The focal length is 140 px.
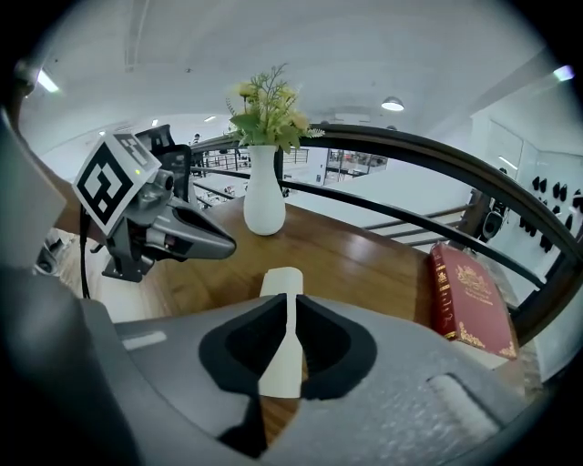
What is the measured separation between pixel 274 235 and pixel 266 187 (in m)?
0.12

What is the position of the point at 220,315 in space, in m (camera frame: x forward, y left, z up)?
(0.066, 0.040, -0.049)

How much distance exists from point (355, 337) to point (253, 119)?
0.898ft

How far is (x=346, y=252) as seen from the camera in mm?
292

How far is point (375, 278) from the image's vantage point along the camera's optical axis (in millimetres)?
230

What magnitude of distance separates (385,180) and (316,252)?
1883mm

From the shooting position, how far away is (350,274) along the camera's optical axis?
24.0cm

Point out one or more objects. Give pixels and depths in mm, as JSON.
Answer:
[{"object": "vase", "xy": [265, 200], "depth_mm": 290}]

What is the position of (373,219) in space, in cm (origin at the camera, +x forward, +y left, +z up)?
(173.5, -114.3, 13.2)

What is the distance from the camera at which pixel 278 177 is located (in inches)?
23.75

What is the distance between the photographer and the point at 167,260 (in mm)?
235

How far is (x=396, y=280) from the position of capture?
8.70 inches

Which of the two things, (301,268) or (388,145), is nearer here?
(301,268)

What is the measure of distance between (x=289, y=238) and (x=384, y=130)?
1.296 ft

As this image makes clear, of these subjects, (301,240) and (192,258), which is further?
(301,240)

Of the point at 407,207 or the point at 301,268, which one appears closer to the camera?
the point at 301,268

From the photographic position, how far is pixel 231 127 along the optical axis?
0.767 feet

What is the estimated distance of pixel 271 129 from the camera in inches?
8.48
